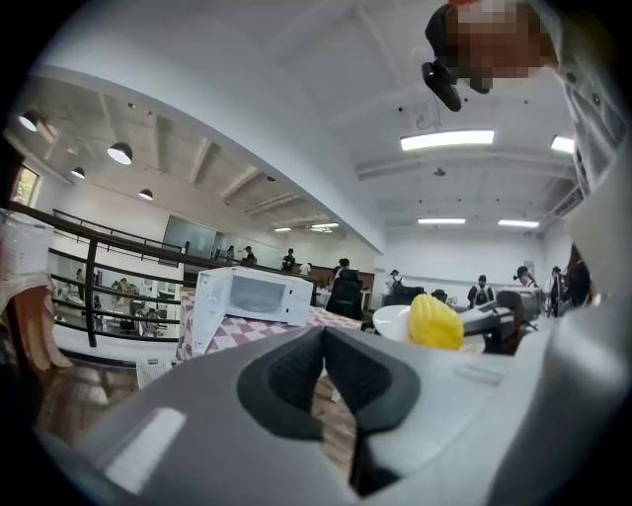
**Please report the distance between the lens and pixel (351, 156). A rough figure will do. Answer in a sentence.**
From where the picture was taken, pixel (351, 156) is about 281 cm away.

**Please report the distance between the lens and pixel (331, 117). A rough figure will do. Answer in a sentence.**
From where the picture was taken, pixel (331, 117) is about 200 cm away.

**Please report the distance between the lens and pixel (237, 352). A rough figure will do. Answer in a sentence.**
From where the picture was taken, pixel (237, 352) is about 6 cm away.

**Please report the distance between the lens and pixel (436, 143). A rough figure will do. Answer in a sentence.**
From where the picture was taken, pixel (436, 143) is about 129 cm away.

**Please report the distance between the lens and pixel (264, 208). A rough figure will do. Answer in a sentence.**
From where the picture was taken, pixel (264, 208) is about 516 cm away.

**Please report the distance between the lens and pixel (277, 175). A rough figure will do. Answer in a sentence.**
From where the picture was taken, pixel (277, 175) is about 169 cm away.

